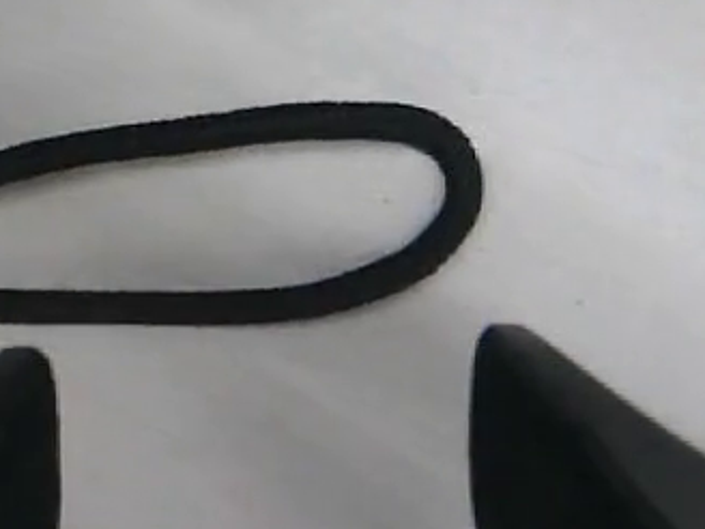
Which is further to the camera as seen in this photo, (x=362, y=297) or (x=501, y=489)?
(x=362, y=297)

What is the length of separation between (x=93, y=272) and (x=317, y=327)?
4.6cm

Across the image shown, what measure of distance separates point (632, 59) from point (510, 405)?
116mm

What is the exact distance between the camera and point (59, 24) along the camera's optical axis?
20.6 centimetres

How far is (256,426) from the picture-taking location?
20.9 centimetres

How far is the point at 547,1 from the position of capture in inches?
7.90

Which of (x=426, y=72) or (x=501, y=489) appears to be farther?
(x=426, y=72)

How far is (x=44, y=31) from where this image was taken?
207 mm

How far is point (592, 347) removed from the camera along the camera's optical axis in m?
0.205

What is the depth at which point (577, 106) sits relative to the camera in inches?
7.95

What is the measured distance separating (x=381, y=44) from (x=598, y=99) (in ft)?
0.135

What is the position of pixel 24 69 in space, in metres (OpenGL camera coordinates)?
(-0.066, 0.039, -0.207)

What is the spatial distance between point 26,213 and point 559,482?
14.7cm

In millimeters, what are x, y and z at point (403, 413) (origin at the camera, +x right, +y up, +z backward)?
(9, -28, -207)

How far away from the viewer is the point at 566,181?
0.666 feet

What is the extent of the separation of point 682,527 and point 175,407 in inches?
5.55

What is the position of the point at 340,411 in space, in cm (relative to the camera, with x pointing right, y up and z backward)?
(-0.3, -2.8, -20.8)

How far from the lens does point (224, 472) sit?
21.0 cm

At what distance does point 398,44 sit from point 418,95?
0.011 meters

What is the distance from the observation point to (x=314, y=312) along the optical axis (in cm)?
20.7
